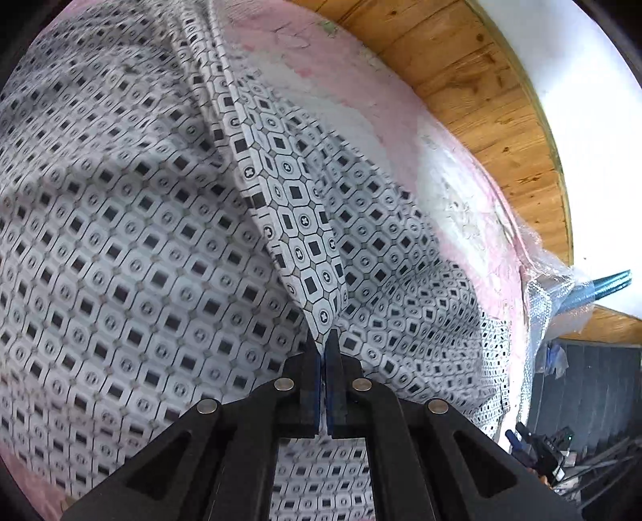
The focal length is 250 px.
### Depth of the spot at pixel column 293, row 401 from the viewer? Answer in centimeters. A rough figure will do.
7 centimeters.

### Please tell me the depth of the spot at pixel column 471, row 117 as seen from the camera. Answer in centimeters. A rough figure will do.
31 centimeters.

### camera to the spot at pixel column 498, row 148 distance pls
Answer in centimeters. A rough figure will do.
34 centimeters.

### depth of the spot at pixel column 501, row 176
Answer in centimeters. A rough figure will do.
40 centimeters.

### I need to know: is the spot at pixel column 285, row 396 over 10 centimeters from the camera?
No.

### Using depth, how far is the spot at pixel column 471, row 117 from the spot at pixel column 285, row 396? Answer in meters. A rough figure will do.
0.48 meters.

